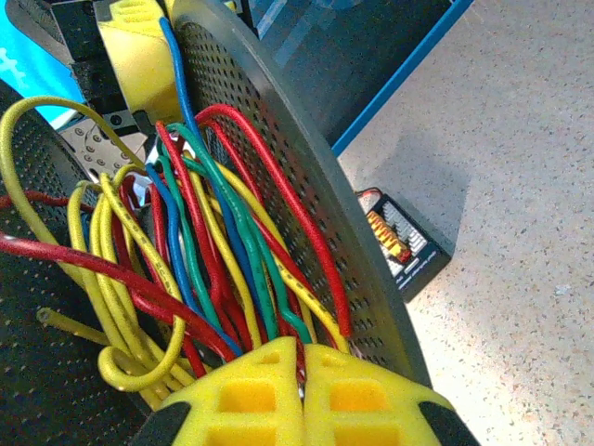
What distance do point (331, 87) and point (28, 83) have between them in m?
0.52

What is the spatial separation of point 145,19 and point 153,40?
23 mm

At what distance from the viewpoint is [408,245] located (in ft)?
1.30

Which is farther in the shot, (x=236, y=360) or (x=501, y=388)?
(x=501, y=388)

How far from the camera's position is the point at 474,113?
1.444ft

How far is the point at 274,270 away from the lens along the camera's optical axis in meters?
0.11

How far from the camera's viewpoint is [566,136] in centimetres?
32.8

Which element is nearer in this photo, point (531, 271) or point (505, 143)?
point (531, 271)

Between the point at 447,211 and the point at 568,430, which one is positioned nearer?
the point at 568,430

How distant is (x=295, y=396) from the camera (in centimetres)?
6.5

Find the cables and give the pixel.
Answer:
[218,252]

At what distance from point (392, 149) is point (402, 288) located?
255mm

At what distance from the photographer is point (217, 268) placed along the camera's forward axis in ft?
0.39

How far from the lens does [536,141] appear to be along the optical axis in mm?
351

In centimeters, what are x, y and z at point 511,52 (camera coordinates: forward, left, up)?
(44.2, -26.2, 21.4)

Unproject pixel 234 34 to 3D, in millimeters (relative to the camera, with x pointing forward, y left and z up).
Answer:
(80, 14, 42)

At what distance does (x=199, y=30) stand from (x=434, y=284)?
0.33m

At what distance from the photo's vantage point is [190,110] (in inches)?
5.16
